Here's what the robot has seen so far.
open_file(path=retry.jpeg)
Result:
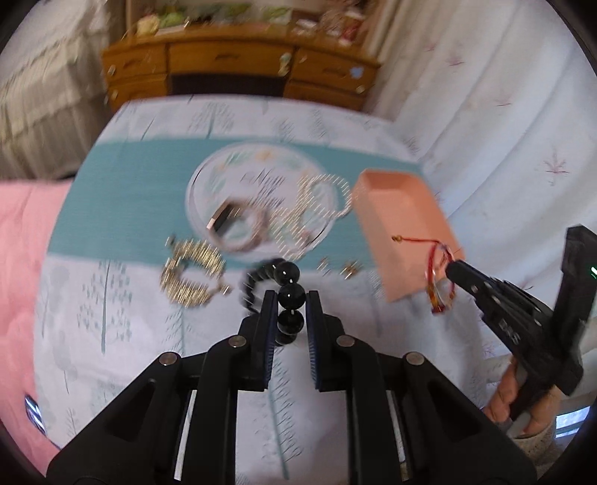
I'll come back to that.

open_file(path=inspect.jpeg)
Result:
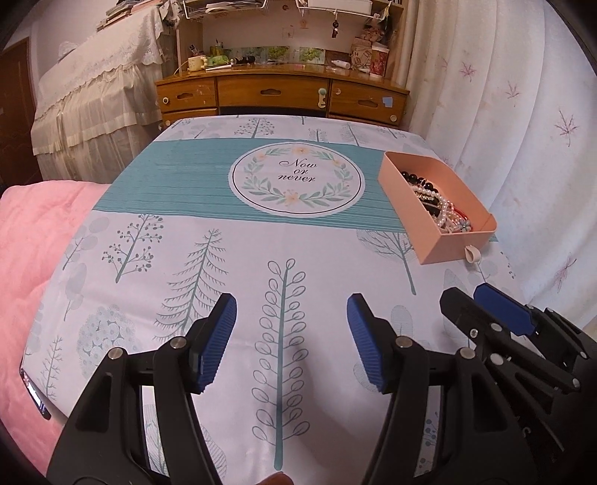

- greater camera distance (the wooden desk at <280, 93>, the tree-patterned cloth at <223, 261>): wooden desk
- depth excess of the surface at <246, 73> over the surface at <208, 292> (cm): 60
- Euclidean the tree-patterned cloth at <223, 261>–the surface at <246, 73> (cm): 93
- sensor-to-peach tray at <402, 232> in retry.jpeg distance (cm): 33
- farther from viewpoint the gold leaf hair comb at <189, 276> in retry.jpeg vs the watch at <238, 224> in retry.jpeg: watch
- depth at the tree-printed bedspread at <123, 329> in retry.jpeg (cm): 19
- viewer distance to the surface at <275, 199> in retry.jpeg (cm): 31
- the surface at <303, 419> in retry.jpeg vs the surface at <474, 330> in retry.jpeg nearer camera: surface at <303, 419> in retry.jpeg
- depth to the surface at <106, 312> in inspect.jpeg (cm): 17
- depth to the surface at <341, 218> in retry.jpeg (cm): 31
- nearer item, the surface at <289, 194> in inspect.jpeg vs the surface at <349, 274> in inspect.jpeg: surface at <349, 274> in inspect.jpeg
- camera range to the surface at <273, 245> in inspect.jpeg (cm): 24
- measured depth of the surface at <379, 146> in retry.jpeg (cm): 44
